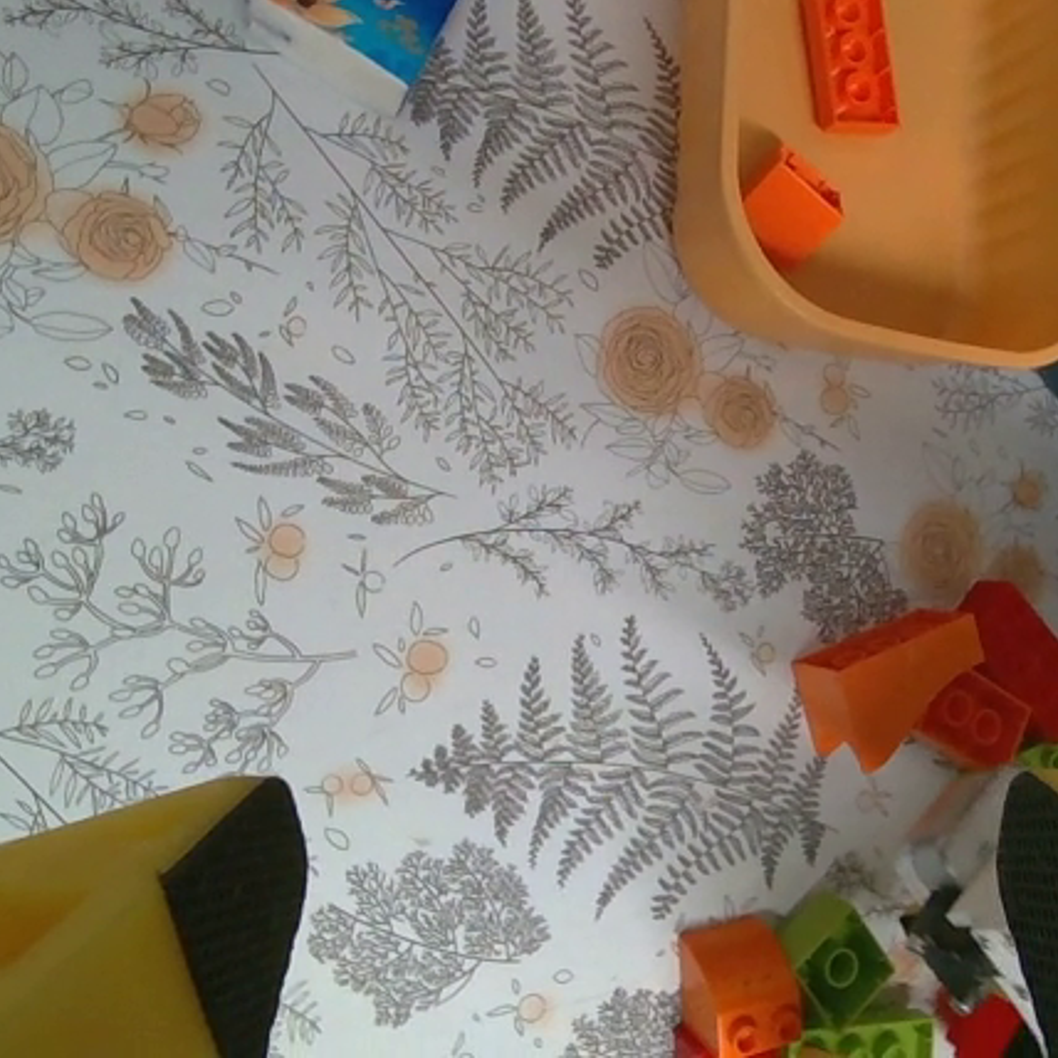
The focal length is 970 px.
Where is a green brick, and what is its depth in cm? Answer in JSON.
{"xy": [839, 960], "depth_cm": 34.3}
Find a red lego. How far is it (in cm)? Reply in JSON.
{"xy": [1027, 663], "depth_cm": 38.1}
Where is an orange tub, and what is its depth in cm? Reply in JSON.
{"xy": [972, 248], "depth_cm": 40.2}
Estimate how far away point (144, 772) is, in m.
0.28
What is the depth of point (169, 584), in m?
0.28
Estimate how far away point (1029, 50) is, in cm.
39.3
